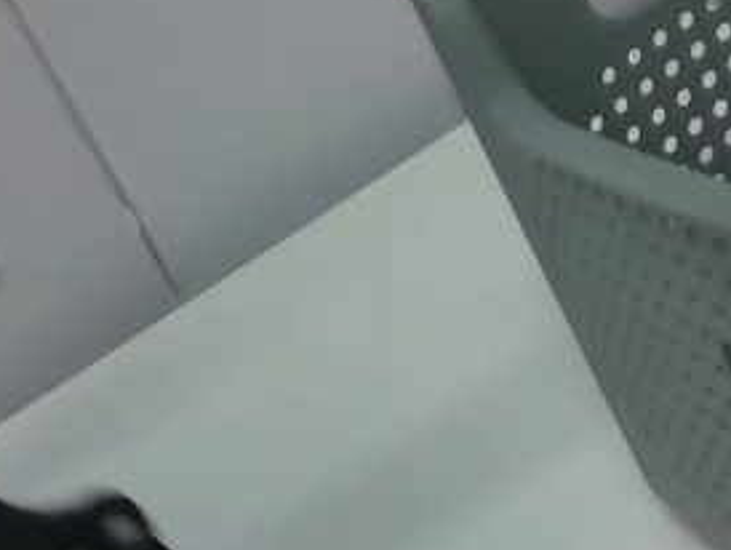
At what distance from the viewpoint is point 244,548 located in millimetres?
588

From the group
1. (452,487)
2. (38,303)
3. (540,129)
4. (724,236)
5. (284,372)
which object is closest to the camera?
(724,236)

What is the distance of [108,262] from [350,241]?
0.129 m

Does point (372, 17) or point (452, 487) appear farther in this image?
point (372, 17)

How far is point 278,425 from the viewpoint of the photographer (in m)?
0.654

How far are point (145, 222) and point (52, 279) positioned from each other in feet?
0.180

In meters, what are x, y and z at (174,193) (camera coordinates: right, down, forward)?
(-0.096, -0.041, 0.819)

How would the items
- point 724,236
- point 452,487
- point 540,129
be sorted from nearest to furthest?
point 724,236 < point 540,129 < point 452,487

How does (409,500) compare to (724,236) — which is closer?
(724,236)

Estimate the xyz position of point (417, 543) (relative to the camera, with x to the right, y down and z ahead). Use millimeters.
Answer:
(18, 91, 544)

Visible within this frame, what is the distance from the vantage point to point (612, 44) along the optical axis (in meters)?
0.497

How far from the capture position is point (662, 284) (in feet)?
1.239

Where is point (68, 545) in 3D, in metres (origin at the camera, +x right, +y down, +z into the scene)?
(-0.066, 0.060, 0.353)

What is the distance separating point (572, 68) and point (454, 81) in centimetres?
7.3

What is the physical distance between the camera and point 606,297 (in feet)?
1.387

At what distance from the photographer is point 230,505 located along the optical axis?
0.619m

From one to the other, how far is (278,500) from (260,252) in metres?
0.263

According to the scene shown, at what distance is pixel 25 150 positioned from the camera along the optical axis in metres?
0.782

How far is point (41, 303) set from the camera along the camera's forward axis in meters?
0.803

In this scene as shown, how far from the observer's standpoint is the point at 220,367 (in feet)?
2.370

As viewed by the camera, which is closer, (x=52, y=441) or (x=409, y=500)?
(x=409, y=500)

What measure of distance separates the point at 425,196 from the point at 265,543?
0.245 m
